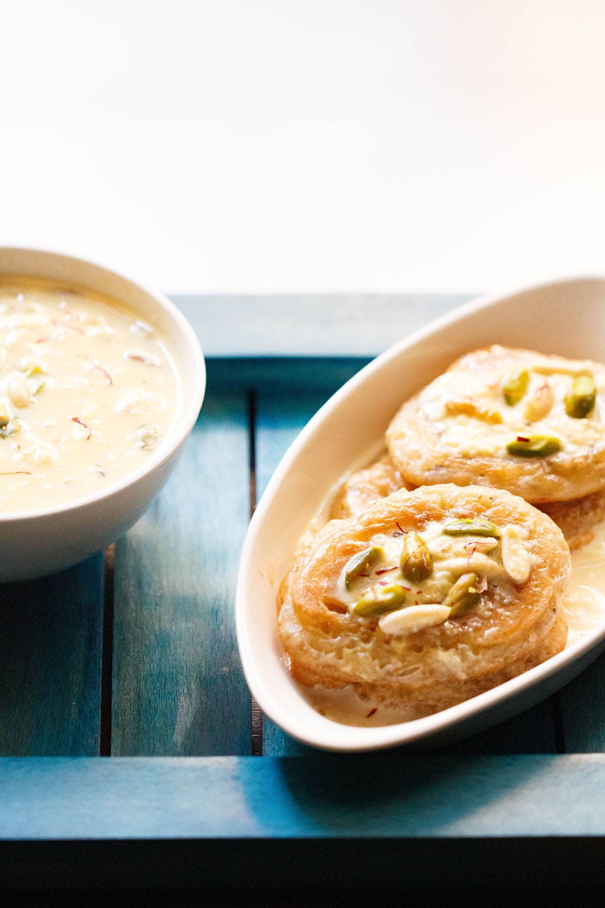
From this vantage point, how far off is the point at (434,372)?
49.1 centimeters
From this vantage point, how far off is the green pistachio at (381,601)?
40.5 centimeters
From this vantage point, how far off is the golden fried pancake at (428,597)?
40.7 centimeters
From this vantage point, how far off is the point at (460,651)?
40.3 centimeters
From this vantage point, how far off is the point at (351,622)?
40.7 centimeters
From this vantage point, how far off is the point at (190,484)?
49.4 centimeters
